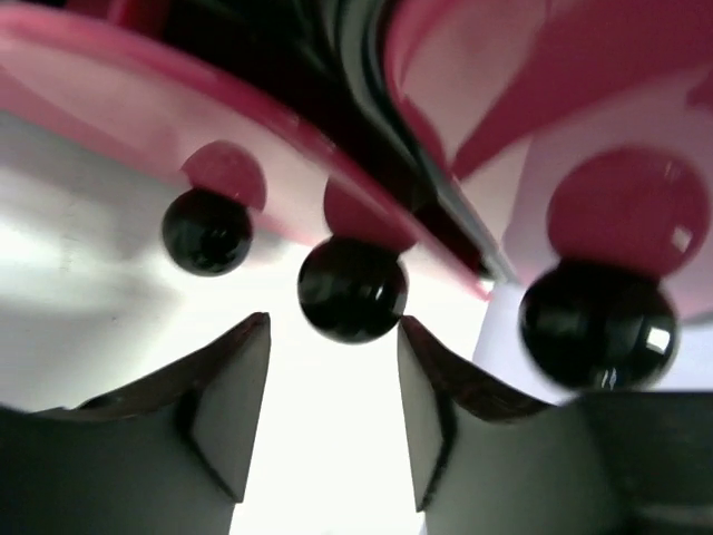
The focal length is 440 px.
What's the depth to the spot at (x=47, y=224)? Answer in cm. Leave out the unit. 13.8
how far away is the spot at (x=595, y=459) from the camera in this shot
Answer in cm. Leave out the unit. 3.3
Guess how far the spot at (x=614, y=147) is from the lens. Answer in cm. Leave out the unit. 5.0
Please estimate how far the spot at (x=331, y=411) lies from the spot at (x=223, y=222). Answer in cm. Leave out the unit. 24.1
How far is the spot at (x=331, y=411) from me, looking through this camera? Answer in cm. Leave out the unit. 34.4
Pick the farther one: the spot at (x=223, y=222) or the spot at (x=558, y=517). spot at (x=223, y=222)
